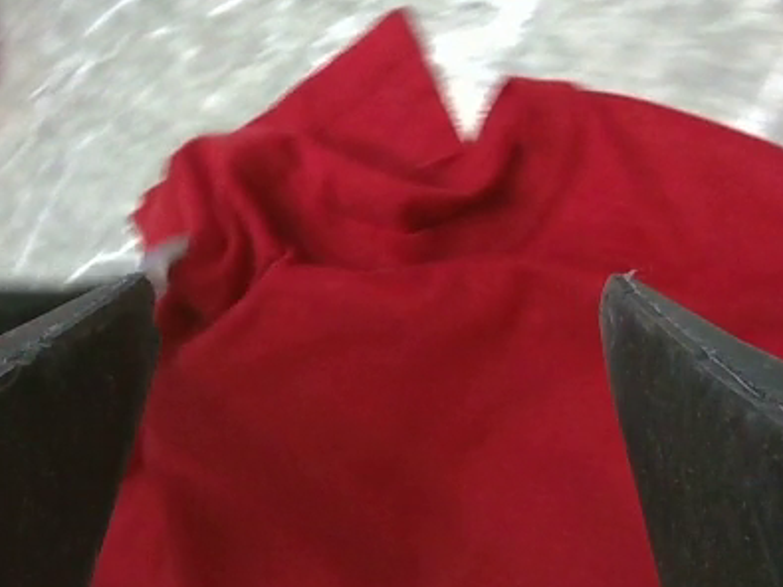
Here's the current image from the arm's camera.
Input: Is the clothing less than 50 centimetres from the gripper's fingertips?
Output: yes
